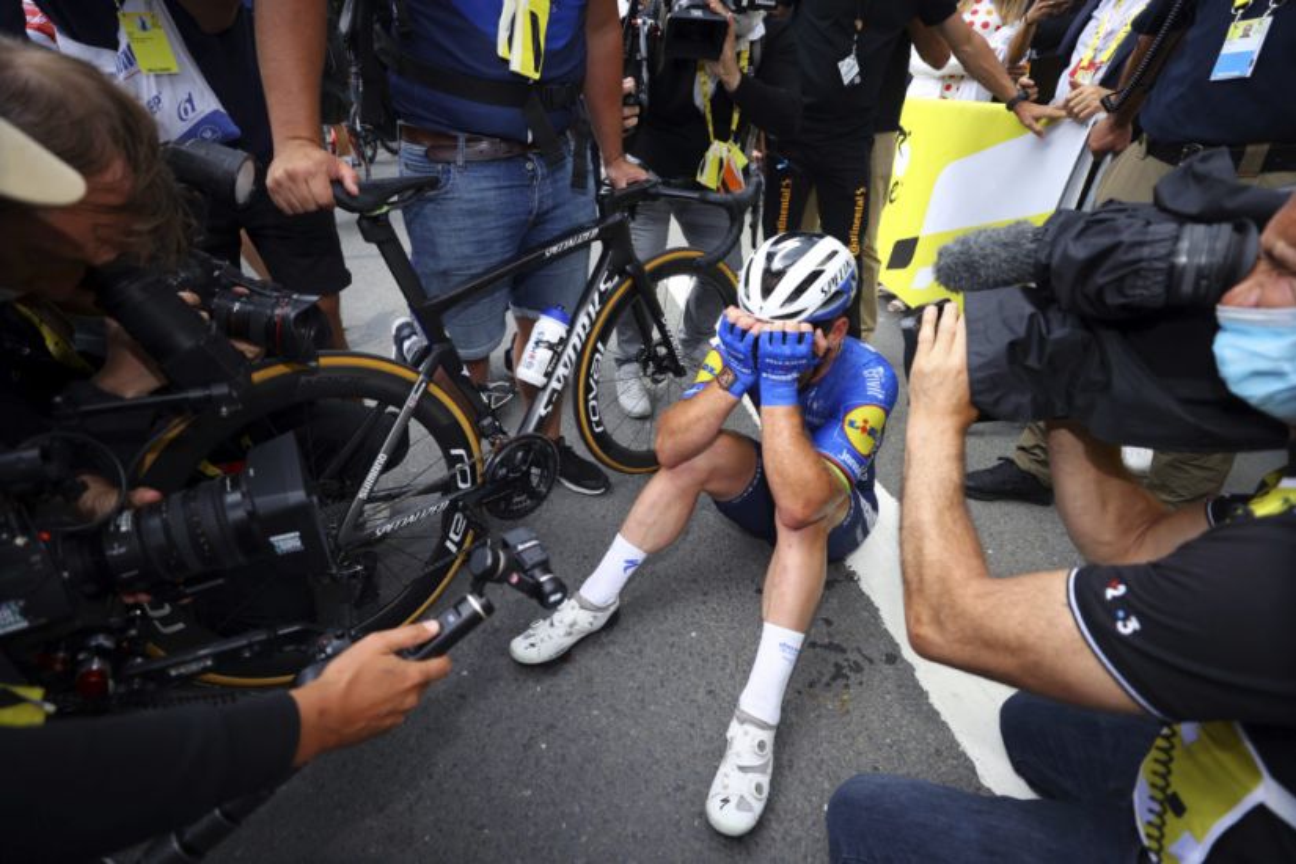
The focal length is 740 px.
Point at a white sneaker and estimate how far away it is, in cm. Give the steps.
Position in the image: (742, 776)
Opposite edges: (729, 836), (754, 718)
Size in pixels = √((754 - 729)² + (836 - 718)²) = 121 px
Actual size ≈ 19.6 cm
Depth = focal length · actual size / size in pixels = 740 · 19.6 / 121 = 119.9 cm
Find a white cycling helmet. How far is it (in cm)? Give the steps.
Position in the image: (798, 278)
Opposite edges: (739, 286), (855, 270)
Size in pixels = √((855 - 739)² + (286 - 270)²) = 117 px
Actual size ≈ 20.8 cm
Depth = focal length · actual size / size in pixels = 740 · 20.8 / 117 = 131.6 cm
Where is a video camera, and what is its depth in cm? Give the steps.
Position in the image: (1116, 314)
Opposite edges: (908, 358), (1251, 267)
Size in pixels = √((1251 - 908)² + (358 - 267)²) = 355 px
Actual size ≈ 39.5 cm
Depth = focal length · actual size / size in pixels = 740 · 39.5 / 355 = 82.3 cm
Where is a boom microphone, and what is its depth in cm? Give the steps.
Position in the image: (990, 258)
Opposite edges: (937, 272), (1042, 239)
Size in pixels = √((1042 - 937)² + (272 - 239)²) = 110 px
Actual size ≈ 13.2 cm
Depth = focal length · actual size / size in pixels = 740 · 13.2 / 110 = 88.8 cm
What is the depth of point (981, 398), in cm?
91.9
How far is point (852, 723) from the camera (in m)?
1.36
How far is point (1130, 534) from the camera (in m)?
1.02
